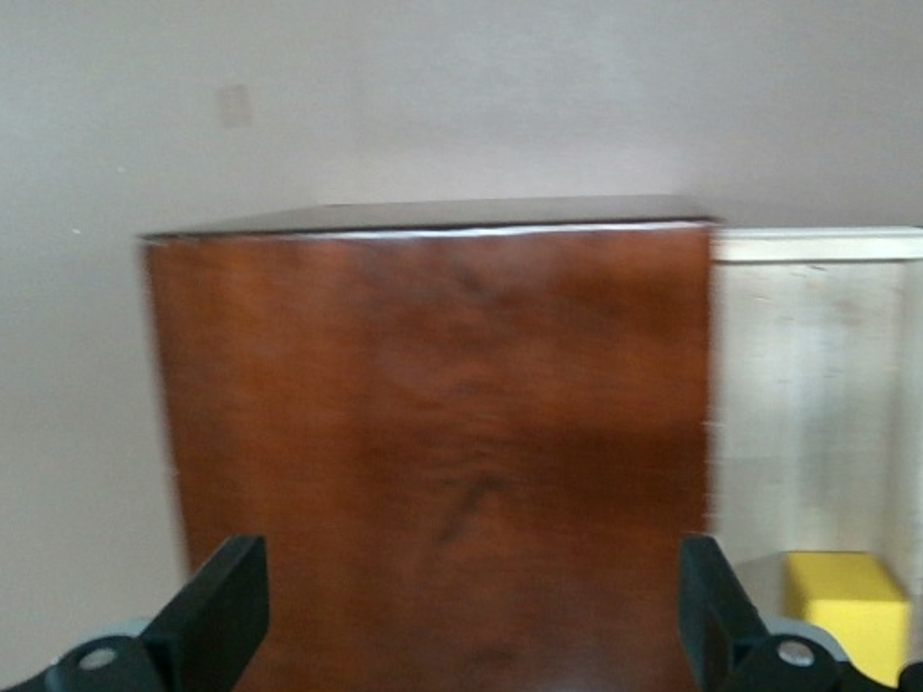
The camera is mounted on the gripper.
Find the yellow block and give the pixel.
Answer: (848, 604)
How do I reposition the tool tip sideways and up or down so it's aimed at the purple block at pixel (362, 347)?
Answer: I don't see any purple block in this image.
